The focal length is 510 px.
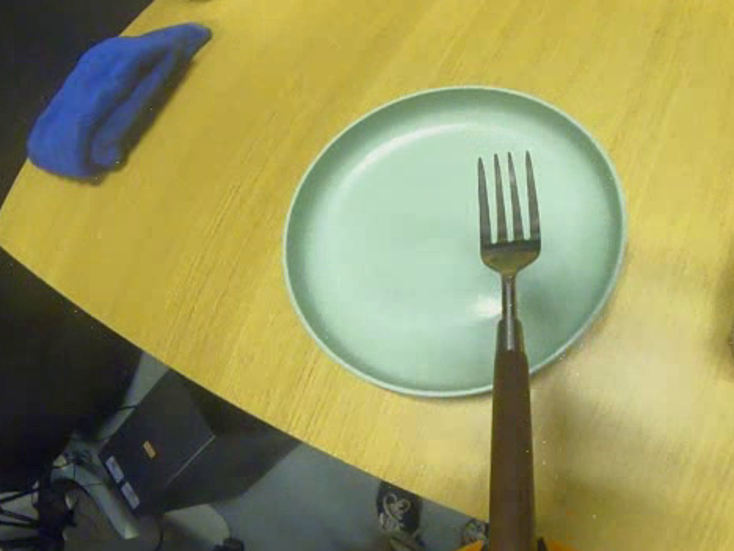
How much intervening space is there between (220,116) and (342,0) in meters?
0.18

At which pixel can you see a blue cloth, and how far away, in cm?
[112, 96], 42.7 cm

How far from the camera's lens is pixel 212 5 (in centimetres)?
54.2

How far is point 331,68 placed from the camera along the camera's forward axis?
418 mm

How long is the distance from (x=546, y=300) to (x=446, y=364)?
0.07 metres

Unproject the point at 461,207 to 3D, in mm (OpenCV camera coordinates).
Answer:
(59, -51, 326)

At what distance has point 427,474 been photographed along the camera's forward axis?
0.930ft

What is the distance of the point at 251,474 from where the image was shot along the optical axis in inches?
46.23

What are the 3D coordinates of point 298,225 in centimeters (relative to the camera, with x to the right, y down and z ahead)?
(-4.6, -3.9, 34.1)

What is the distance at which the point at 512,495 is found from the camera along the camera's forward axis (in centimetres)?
12.2

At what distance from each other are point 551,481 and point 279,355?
0.20 m

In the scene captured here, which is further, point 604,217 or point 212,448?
point 212,448

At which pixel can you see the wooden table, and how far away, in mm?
(681, 452), 230 mm

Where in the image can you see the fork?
(508, 259)

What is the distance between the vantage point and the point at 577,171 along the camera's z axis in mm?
298

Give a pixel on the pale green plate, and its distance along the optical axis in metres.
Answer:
(381, 234), 0.339 metres

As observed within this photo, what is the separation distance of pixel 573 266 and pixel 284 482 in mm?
1172

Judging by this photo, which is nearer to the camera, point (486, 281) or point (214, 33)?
point (486, 281)

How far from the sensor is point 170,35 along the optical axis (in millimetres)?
468

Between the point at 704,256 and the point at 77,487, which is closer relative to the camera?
the point at 704,256

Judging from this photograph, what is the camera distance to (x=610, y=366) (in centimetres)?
26.3
